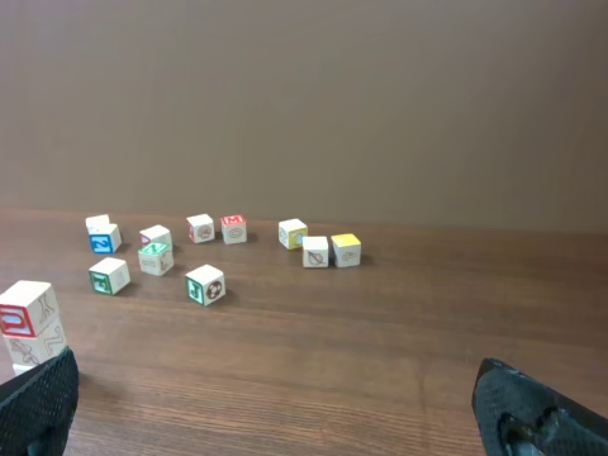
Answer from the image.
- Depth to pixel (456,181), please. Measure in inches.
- It's 23.7 in away.
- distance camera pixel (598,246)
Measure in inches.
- It's 22.7 in away.
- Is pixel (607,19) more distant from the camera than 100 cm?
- No.
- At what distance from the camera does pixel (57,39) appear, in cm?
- The depth is 55.8 cm.
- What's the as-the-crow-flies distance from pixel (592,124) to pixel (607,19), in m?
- Estimated: 0.123 m.
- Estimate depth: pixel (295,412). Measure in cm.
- The depth is 31.6 cm.
